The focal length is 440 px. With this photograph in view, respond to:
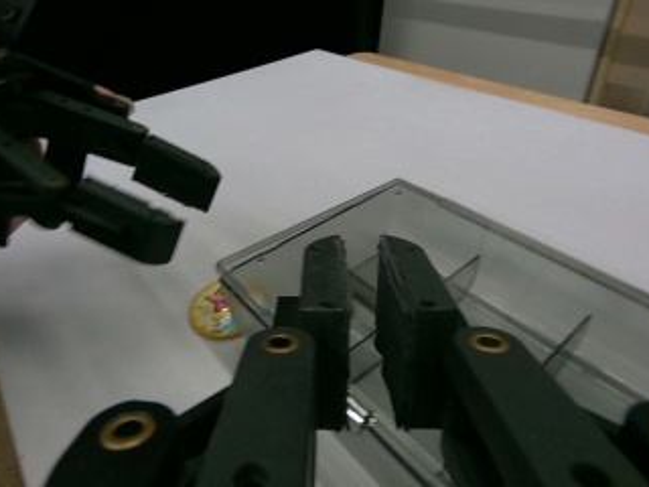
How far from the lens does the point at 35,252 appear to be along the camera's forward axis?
1.003 ft

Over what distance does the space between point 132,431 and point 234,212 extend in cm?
28.5

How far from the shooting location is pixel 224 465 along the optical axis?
0.150 ft

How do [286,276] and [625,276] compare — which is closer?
[286,276]

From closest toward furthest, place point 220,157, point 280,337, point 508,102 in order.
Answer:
point 280,337 → point 220,157 → point 508,102

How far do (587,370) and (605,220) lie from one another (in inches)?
5.40

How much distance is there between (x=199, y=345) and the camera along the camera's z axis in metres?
0.23

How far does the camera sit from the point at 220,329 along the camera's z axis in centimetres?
23.4

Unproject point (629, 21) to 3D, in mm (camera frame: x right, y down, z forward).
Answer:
(835, -608, 1202)

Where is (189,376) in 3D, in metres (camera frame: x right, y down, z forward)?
(-0.067, 0.066, 0.217)

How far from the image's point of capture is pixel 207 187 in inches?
8.46

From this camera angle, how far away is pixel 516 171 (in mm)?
356

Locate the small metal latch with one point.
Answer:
(353, 412)

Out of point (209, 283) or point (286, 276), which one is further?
point (209, 283)

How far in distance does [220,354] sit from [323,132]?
0.905 ft

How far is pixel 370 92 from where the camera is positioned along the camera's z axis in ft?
1.71

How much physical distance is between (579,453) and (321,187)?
31.5 centimetres

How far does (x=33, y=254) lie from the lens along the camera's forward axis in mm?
304
